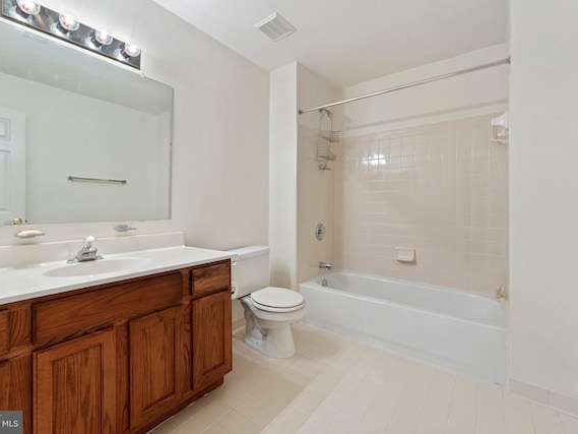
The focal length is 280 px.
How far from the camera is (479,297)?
237cm

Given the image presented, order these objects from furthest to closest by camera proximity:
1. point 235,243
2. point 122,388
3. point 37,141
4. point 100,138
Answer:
1. point 235,243
2. point 100,138
3. point 37,141
4. point 122,388

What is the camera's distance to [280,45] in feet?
7.41

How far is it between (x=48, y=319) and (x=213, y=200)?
1352mm

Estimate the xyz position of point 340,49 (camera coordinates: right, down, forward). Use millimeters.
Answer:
(429, -1406, 2352)

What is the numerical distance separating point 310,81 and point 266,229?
1.50 m

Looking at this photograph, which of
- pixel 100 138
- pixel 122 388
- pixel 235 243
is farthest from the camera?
pixel 235 243

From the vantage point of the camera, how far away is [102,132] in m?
1.53

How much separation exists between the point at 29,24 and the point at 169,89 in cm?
71

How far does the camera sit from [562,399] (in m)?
1.51

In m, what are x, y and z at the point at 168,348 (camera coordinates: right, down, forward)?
(-0.56, 0.61, 1.26)

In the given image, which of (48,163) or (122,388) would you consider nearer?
(122,388)

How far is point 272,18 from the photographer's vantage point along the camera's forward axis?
76.1 inches

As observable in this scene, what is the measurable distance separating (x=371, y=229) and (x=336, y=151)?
0.93 meters

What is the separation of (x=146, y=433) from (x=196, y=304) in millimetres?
594

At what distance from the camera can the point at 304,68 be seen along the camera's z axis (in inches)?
103

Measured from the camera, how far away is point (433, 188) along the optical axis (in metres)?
2.61

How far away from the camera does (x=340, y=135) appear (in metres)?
3.11

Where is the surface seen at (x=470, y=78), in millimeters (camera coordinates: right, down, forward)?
(1550, -1182, 2449)

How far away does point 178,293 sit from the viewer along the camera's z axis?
1.31 metres

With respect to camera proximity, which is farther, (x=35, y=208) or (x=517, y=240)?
(x=517, y=240)

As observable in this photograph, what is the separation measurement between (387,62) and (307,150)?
107cm
